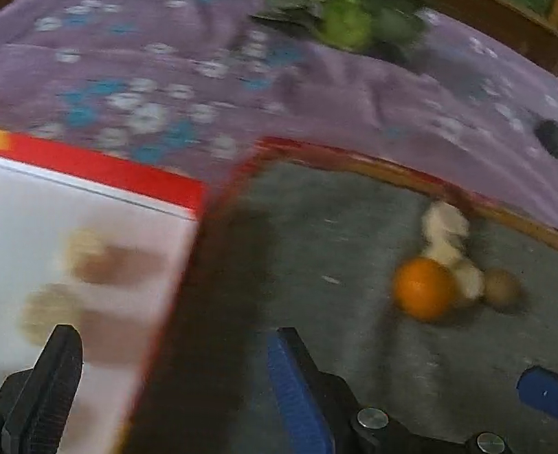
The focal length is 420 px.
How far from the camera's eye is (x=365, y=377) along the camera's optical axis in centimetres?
19.0

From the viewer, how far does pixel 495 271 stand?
9.29 inches

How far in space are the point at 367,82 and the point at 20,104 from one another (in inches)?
11.58

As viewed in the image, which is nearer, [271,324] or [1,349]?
[1,349]

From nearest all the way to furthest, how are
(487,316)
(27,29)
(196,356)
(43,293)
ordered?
(43,293), (196,356), (487,316), (27,29)

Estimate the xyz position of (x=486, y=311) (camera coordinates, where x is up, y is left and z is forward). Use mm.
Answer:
(-49, -132, 238)

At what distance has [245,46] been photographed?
1.226 feet

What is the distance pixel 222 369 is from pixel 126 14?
369 mm

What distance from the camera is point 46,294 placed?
14.7 cm

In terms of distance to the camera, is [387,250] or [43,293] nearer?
[43,293]

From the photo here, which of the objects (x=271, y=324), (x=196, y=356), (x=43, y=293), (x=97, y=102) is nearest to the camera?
(x=43, y=293)

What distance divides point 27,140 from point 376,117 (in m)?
0.257

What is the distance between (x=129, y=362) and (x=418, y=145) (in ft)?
0.853

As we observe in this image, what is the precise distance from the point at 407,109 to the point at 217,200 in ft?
0.700

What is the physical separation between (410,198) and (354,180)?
0.134 feet

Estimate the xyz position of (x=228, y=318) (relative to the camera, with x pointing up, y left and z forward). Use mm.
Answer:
(-42, 23, 191)

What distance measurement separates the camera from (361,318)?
21.0cm

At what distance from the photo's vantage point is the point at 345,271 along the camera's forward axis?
0.226 metres

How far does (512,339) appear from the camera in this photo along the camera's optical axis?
0.231m

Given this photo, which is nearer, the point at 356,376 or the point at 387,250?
the point at 356,376

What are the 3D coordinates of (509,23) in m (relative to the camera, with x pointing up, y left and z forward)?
(0.668, -0.831, 1.175)

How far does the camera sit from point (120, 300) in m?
0.184

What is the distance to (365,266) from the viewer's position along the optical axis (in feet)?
0.760
